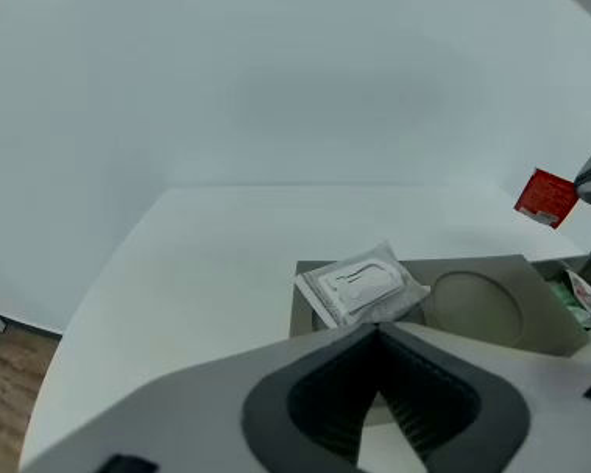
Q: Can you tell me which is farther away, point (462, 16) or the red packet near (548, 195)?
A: Point (462, 16)
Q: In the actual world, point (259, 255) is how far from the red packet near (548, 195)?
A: 34.4 cm
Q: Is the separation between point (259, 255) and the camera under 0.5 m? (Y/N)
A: Y
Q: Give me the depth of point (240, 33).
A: 31.9 cm
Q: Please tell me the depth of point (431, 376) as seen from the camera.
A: 6.2 cm
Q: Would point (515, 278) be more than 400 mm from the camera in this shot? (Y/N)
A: N
